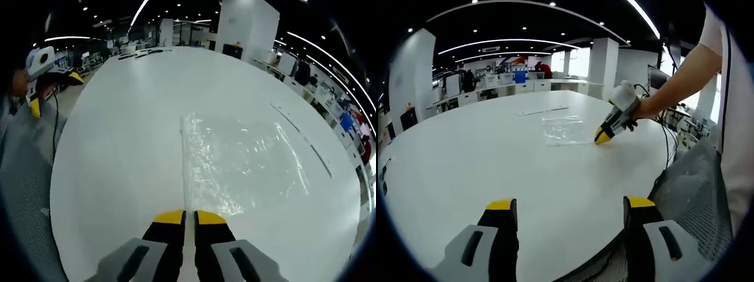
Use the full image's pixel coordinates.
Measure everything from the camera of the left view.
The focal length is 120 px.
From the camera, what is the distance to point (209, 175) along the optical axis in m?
0.151

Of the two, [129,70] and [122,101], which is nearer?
[122,101]

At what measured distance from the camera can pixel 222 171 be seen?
0.513 ft

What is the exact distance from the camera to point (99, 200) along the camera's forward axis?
0.381 ft

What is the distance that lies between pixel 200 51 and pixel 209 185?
4.046 feet

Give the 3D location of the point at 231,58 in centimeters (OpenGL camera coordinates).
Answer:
(39.5, 85.8, -85.4)

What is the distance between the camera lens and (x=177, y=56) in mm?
609

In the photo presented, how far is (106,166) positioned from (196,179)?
0.414 feet

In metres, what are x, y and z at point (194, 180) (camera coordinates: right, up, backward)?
(0.006, -0.036, -0.146)

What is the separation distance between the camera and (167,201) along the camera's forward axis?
128 millimetres

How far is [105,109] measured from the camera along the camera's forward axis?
22.6 cm

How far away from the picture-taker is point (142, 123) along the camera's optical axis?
0.658 feet

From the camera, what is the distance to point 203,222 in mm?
84

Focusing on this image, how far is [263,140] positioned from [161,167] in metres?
0.182

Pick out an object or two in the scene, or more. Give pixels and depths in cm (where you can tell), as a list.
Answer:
- clear plastic zip bag (241,165)
- grey mesh chair (23,170)
- thin pale strip (305,138)
- round white table (129,118): 20.9 cm

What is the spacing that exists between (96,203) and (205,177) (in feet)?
0.474

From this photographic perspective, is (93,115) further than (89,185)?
Yes

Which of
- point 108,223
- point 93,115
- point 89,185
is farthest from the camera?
point 93,115
